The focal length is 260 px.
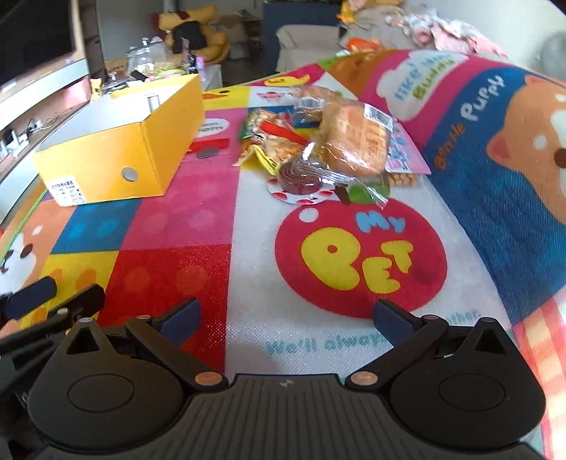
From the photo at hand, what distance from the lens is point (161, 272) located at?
171 millimetres

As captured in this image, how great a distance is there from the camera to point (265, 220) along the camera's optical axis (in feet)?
0.67

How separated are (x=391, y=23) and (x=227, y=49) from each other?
1466mm

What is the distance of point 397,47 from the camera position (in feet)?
3.72

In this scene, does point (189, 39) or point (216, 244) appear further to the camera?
point (189, 39)

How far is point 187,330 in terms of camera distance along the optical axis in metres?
0.11

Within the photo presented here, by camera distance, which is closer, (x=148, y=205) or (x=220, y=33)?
(x=148, y=205)

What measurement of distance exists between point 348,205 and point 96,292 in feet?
0.68

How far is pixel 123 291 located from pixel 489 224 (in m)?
0.28

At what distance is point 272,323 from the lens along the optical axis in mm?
146

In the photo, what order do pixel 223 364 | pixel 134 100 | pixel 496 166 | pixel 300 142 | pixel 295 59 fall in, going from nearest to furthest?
pixel 223 364
pixel 496 166
pixel 300 142
pixel 134 100
pixel 295 59

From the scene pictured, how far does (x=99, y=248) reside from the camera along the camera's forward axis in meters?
0.18

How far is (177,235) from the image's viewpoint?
0.639 feet

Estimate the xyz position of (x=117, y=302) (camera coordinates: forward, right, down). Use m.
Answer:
(0.152, -0.117, 0.044)

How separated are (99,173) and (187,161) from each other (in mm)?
103

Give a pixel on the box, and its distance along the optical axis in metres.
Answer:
(117, 149), 0.183 metres

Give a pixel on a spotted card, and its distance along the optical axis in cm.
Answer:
(301,177), 21.7 cm

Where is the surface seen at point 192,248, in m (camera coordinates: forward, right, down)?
(0.186, -0.069, 0.007)

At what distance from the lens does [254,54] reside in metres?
3.12
